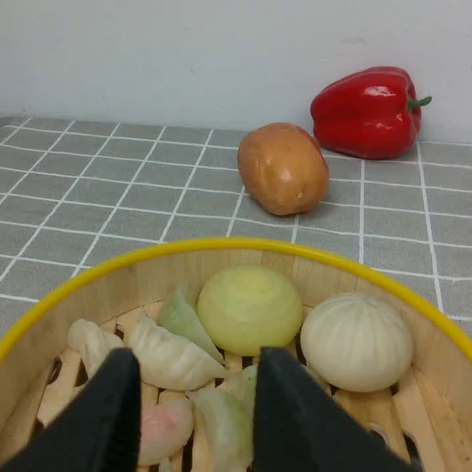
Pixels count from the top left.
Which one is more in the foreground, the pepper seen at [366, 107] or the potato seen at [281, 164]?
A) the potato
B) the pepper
A
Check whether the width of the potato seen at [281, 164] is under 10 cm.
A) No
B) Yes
B
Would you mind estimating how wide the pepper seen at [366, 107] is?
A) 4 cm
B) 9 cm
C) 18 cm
B
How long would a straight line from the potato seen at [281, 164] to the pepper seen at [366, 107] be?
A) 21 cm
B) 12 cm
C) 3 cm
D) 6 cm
B
